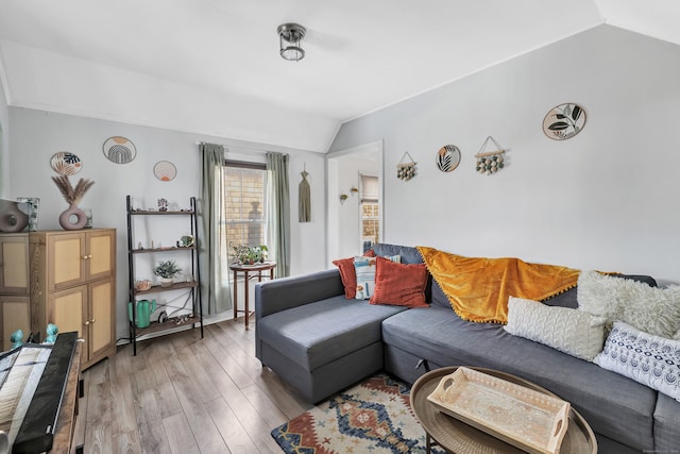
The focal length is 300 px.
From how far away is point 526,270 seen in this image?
2.26 m

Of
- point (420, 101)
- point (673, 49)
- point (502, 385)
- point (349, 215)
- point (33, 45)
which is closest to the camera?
point (502, 385)

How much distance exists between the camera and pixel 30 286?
202cm

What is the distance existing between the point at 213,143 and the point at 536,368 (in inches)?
139

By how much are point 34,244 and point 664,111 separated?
4197mm

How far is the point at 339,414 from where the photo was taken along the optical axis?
6.24ft

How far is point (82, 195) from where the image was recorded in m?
2.50

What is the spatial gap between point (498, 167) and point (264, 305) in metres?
2.28

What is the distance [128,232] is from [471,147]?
10.9 ft

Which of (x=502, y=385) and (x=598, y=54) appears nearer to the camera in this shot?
(x=502, y=385)

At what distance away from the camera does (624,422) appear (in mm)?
1309

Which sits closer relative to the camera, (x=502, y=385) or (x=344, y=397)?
(x=502, y=385)

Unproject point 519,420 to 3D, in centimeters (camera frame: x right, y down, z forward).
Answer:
(74, 80, 124)

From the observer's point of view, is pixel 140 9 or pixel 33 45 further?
pixel 33 45

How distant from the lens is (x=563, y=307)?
191cm

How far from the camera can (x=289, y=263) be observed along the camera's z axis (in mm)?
4012

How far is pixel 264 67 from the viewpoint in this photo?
2.55 meters

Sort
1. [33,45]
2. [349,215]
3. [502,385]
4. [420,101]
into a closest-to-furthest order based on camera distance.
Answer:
[502,385] → [33,45] → [420,101] → [349,215]

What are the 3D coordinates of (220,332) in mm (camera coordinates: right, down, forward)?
(-1293, 1138, 3240)

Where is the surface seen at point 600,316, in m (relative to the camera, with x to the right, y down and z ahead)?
(1.51, 0.52, 1.73)

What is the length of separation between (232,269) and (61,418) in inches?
94.4

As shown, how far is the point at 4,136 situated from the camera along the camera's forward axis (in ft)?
7.51

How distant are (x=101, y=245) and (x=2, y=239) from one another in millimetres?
798
